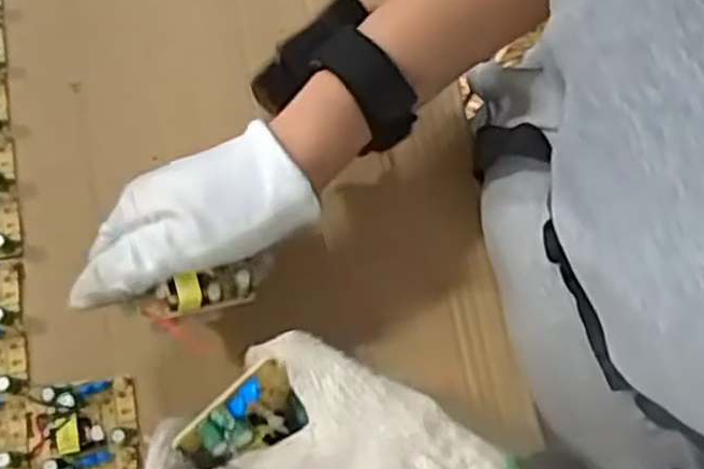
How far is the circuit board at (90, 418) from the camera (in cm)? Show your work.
Endpoints: (29, 423), (138, 423)
True span ≈ 5.2 cm
Span in pixels = 138 - 29 = 109 px
Focal length ≈ 820 px
Depth = focal length × true span / span in pixels = 820 × 5.2 / 109 = 39.1 cm
